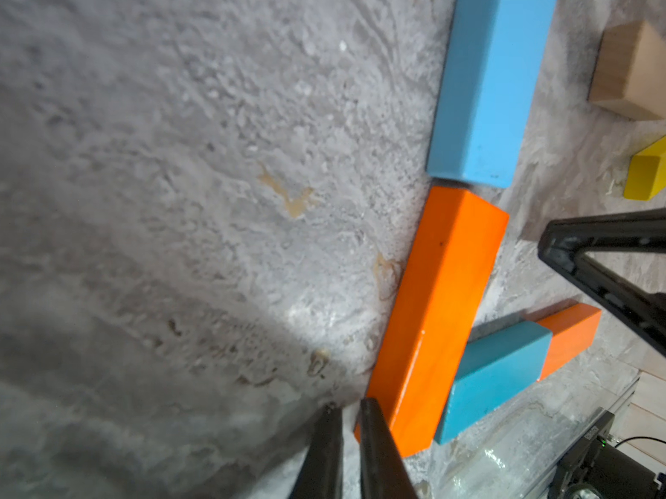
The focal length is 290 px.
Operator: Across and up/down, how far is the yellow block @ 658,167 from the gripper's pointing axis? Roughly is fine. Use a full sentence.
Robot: To center the yellow block @ 658,167 on the tool axis, the gripper moves 21cm to the right and 5cm up.
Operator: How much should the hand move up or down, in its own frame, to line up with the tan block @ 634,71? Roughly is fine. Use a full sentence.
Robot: The up/down move of the end effector in its own frame that lines it up with the tan block @ 634,71 is 10cm up.
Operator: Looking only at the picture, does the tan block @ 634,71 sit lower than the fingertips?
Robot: No.
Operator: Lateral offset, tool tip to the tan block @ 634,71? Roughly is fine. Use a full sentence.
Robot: Taken left-right from the claw, the tan block @ 634,71 is located 13cm to the right.
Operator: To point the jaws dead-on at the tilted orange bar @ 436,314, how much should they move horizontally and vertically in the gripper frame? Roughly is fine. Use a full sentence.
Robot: Aligning the claw with the tilted orange bar @ 436,314 in the tool frame takes 3cm to the right and 3cm up.
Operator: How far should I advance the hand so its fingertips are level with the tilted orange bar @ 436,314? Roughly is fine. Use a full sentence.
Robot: In the gripper's forward direction, the gap from the tips to the tilted orange bar @ 436,314 measures 1cm.
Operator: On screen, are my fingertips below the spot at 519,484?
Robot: No.
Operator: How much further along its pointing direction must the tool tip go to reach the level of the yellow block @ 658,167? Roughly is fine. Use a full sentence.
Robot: To be level with the yellow block @ 658,167, the gripper must still advance 13cm.
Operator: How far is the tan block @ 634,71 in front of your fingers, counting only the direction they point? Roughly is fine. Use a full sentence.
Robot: Projected onto the approach axis, the distance from the fingertips to the tan block @ 634,71 comes to 9cm.
